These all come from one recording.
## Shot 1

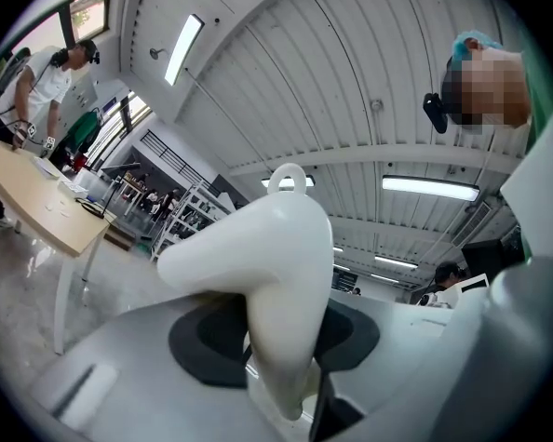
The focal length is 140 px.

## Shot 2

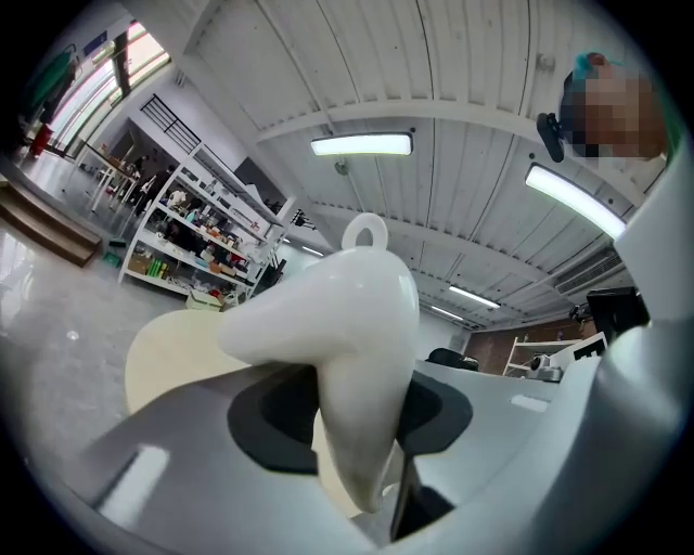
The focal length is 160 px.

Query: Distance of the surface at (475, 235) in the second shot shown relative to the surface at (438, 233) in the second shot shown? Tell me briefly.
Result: Roughly 0.60 m in a straight line.
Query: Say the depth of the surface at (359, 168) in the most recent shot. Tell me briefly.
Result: Approximately 2.14 m.
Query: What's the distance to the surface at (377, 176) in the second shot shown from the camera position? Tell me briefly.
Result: The depth is 2.12 m.
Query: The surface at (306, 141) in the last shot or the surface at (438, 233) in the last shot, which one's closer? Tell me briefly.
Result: I'd say the surface at (306, 141) in the last shot.
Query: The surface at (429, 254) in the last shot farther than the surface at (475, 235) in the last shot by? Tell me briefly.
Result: Around 1.22 m deeper.
